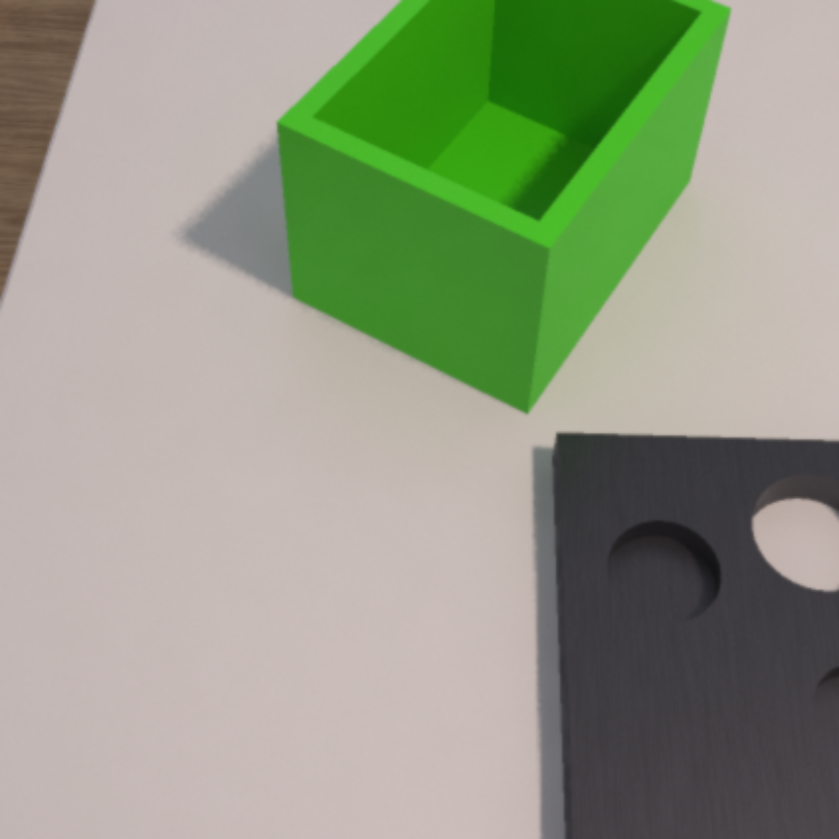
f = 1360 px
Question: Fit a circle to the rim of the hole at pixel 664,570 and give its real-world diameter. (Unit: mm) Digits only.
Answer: 34

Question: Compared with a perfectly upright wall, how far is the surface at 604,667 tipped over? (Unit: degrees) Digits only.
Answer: 90

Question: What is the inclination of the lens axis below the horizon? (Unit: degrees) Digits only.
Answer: 55

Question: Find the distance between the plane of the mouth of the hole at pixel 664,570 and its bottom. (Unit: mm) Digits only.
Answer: 9

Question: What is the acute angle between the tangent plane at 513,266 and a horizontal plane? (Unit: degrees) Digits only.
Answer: 90

